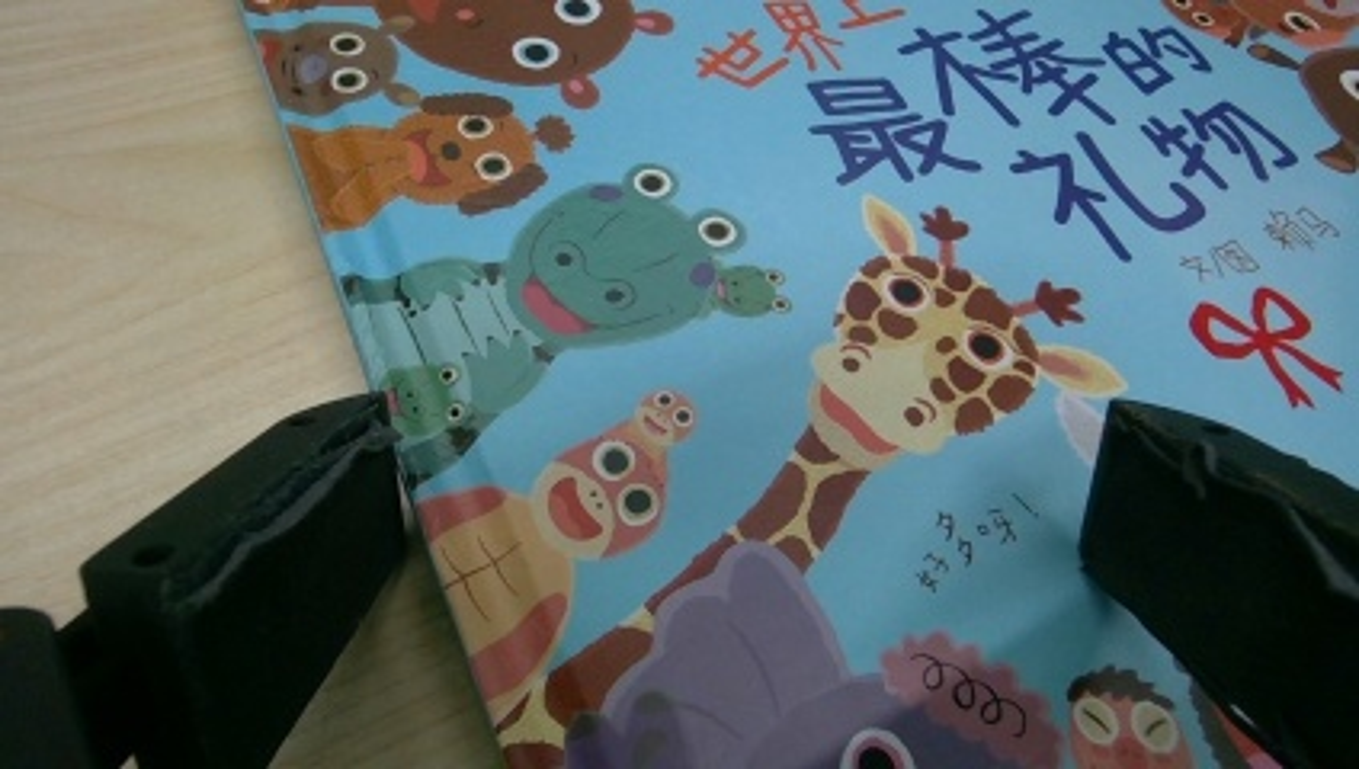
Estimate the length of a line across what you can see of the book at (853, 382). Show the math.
Real size ≈ 14.8 cm
Opposite edges: (370, 382), (1344, 382)
Size in pixels = 1344 - 370 = 974 px
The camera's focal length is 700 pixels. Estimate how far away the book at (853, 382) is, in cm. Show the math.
Distance = focal length × real size / size in pixels = 700 × 14.8 / 974 = 10.6 cm
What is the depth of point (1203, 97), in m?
0.150
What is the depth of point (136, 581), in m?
0.050
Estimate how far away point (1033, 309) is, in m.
0.110
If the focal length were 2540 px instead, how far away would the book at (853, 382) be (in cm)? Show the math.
Distance = focal length × real size / size in pixels = 2540 × 14.8 / 974 = 38.6 cm
